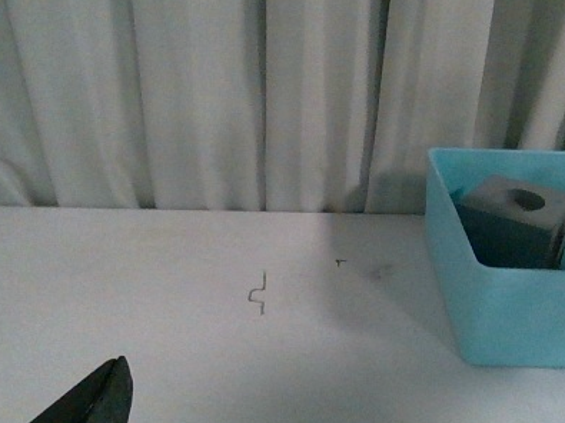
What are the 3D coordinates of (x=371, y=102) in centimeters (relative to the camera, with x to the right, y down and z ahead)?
(9.6, -11.7, 62.0)

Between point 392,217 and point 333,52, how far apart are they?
0.211 m

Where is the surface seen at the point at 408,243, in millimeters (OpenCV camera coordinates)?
(140, 36, 632)

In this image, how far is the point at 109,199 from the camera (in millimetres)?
691

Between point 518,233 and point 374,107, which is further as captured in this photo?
point 374,107

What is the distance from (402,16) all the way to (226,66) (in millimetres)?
184

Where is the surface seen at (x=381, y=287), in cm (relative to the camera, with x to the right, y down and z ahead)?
(9.8, 7.6, 56.0)

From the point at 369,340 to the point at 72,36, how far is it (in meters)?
0.414

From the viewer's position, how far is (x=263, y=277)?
1.891 ft

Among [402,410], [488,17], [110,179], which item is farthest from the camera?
[110,179]

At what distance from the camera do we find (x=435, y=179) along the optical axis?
0.564 metres

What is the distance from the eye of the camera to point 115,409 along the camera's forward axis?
9.2 cm

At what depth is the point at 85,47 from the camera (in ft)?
1.934

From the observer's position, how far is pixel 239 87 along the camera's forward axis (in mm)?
619

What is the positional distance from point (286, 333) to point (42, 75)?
36.6 cm

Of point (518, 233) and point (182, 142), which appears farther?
point (182, 142)

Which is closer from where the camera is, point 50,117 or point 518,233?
point 518,233

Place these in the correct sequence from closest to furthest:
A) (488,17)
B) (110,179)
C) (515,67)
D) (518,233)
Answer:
(518,233) < (488,17) < (515,67) < (110,179)

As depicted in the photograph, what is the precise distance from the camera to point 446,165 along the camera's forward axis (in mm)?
614

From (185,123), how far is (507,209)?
34.5cm

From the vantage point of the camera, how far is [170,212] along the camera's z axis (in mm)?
697

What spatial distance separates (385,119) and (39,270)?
1.297ft

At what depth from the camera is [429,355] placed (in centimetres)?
47.6
